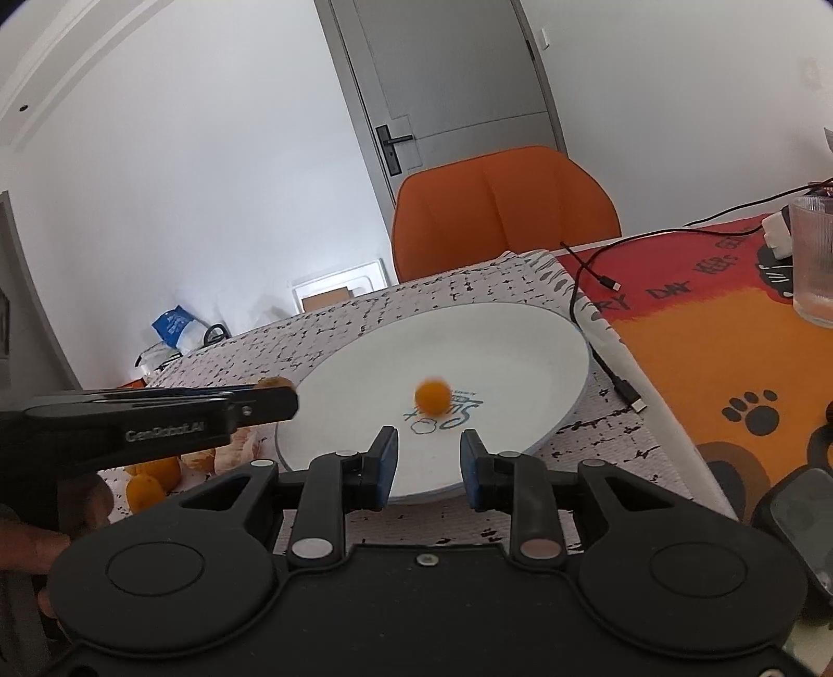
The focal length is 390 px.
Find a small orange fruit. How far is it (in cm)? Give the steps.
Position in the image: (432, 398)
Edge pixels: (414, 398), (451, 398)
Size in the image = 451 - 414 = 37 px
Real size: about 2.3 cm
Depth = focal length * real size / size in the image = 390 * 2.3 / 37 = 24.2 cm
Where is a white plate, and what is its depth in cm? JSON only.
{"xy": [513, 363], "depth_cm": 27.8}
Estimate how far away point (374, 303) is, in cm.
52.5
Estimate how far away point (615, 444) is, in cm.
19.4
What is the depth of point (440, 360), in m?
0.314
